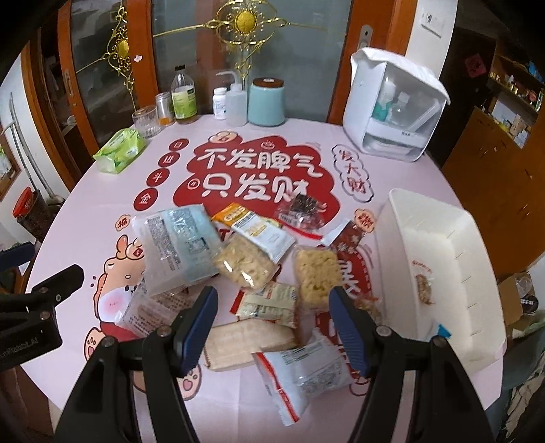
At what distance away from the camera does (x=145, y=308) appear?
0.702 ft

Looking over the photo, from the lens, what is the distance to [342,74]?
0.481 meters

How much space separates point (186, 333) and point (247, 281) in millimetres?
185

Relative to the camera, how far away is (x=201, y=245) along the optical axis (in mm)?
284

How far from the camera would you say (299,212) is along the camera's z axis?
0.357 meters

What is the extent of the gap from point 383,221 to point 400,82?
388 millimetres

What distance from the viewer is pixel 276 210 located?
0.354 metres

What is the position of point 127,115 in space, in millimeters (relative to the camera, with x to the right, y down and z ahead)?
(-621, -508, 615)

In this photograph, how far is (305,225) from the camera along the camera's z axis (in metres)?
0.354

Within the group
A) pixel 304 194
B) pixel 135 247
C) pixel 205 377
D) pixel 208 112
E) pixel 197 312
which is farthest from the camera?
pixel 208 112

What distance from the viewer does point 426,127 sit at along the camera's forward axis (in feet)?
1.396

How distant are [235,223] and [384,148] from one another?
0.473 meters

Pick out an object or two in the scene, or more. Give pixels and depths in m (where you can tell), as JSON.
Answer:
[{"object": "clear-wrapped round biscuit", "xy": [424, 286]}, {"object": "round pink table", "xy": [85, 211]}, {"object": "white rectangular plastic bin", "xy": [439, 238], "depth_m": 0.365}]

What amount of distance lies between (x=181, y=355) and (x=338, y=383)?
0.211m

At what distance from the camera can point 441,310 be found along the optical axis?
27.2 centimetres

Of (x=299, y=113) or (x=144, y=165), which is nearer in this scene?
(x=144, y=165)

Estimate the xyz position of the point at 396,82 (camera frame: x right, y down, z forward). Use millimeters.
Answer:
(314, -387, 351)

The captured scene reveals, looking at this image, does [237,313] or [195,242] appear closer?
[237,313]
